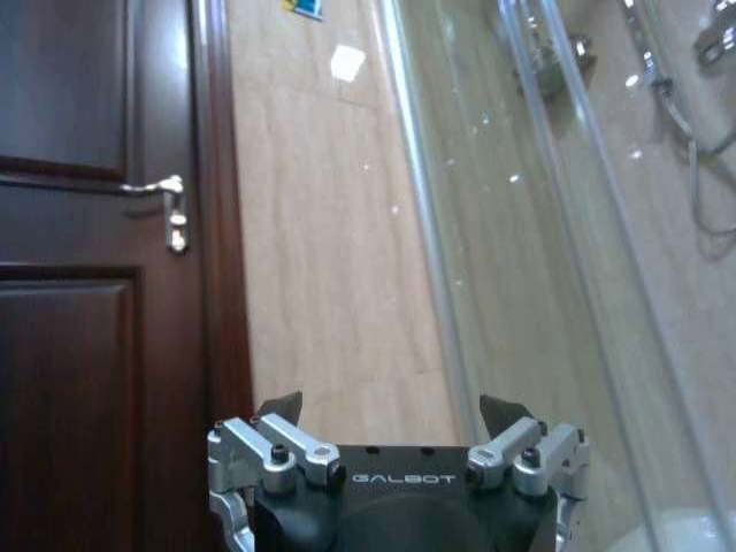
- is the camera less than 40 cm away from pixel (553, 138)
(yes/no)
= No
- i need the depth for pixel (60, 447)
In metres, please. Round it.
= 0.65
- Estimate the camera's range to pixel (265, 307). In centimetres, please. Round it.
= 79
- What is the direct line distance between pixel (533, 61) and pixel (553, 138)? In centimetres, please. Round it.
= 14
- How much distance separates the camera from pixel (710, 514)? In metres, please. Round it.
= 0.55
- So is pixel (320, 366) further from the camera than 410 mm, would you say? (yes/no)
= Yes
